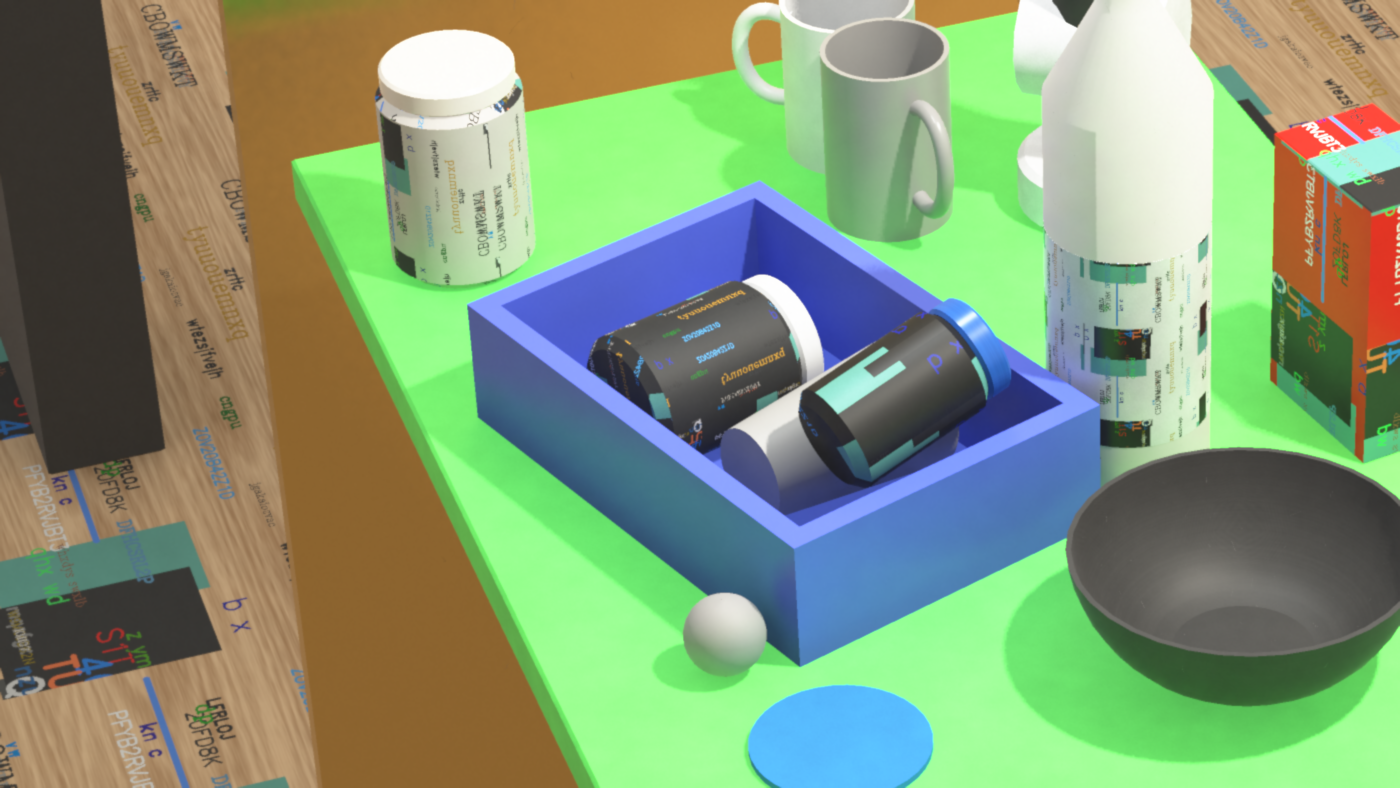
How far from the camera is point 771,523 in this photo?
2.32 metres

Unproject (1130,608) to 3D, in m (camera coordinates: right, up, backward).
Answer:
(0.221, -0.110, -2.343)

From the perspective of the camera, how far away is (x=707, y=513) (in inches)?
93.09

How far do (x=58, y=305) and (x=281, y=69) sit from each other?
1.27m

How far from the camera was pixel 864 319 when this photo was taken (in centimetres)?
253.4

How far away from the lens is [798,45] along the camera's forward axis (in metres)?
2.71

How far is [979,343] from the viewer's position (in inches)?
93.33

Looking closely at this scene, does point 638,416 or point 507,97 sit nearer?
point 638,416

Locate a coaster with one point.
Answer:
(841, 740)

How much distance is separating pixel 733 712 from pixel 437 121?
17.96 inches

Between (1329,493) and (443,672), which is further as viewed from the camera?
(443,672)

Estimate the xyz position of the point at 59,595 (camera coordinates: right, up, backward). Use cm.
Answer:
(-56.8, -17.9, -405.9)

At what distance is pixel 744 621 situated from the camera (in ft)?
7.60

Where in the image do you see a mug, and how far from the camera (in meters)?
[887,129], 2.638 meters

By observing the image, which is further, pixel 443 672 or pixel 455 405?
pixel 443 672

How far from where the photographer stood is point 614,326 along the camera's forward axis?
256.4 cm

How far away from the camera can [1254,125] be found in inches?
109.02

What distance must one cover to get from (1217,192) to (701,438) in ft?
1.37

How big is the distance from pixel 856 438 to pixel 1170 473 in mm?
165
